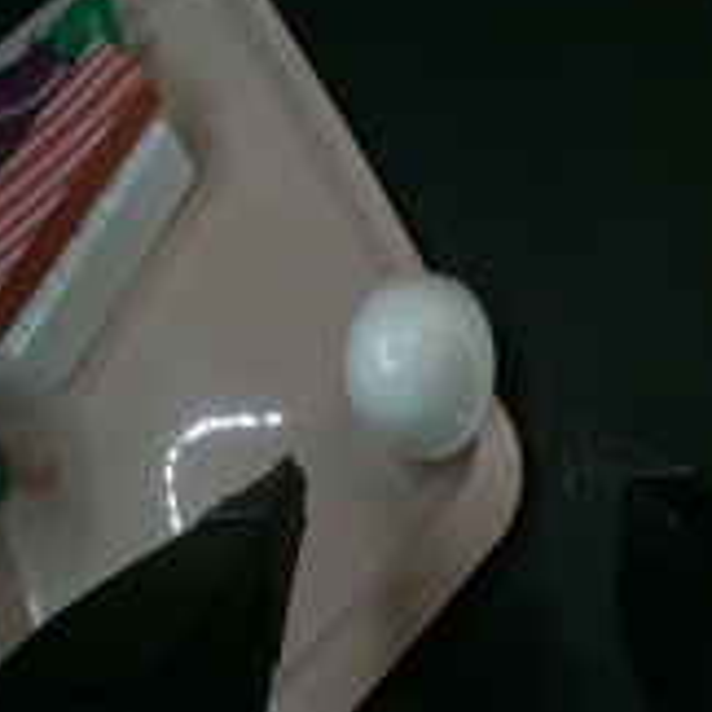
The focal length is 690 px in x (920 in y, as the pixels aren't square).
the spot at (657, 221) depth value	0.194 m
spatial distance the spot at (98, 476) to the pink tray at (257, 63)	0.114 m
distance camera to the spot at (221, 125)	0.237 m
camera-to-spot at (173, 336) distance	0.222 m
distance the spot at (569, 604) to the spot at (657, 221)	0.086 m
